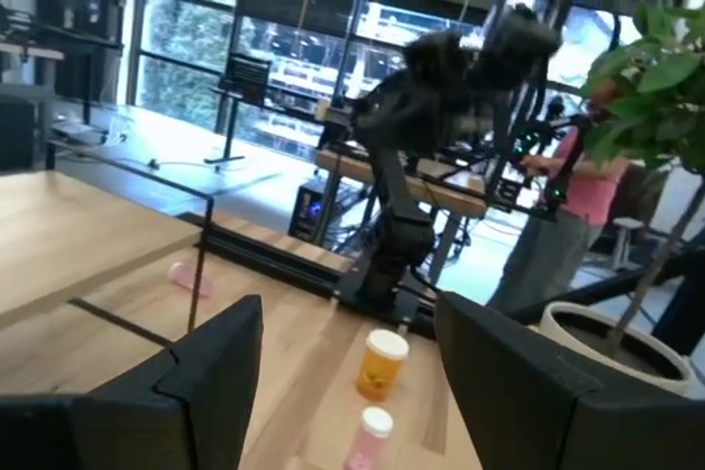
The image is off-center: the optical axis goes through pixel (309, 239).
<question>Estimate the position of the small pink medicine bottle with respect to the gripper's fingertips: three numbers x, y, z in inches, camera axes x right, y down, z forward.</question>
<answer>1.8, 5.1, 9.4</answer>
